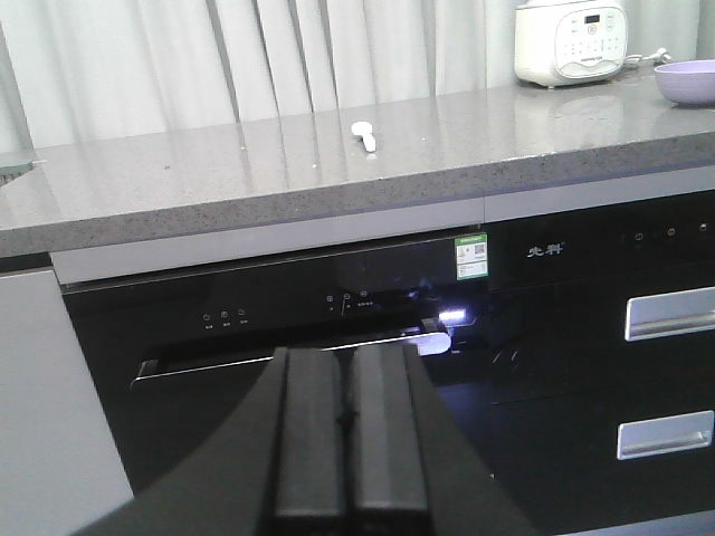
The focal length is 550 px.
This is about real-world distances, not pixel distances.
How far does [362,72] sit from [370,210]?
0.648 metres

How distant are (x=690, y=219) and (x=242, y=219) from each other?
0.633 metres

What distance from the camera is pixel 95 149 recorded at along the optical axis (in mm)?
1221

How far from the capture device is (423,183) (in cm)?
73.4

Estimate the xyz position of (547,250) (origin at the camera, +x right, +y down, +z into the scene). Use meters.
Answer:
(0.295, 0.008, 0.793)

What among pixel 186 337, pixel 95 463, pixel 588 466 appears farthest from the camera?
pixel 588 466

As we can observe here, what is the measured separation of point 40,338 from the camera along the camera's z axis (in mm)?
774

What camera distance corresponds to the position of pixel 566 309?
83.1 cm

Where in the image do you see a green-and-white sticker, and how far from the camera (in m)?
(473,255), 0.780 m

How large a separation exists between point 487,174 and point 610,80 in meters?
0.630

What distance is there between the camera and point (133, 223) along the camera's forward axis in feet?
2.406

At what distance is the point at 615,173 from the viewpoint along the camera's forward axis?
750mm

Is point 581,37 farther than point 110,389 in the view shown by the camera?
Yes

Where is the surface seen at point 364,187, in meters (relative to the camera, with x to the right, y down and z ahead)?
(0.029, -0.078, 0.731)

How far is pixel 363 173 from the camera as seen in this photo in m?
0.758

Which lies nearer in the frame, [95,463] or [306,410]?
[306,410]

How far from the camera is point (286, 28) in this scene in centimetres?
124.3

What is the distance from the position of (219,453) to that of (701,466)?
1142 millimetres
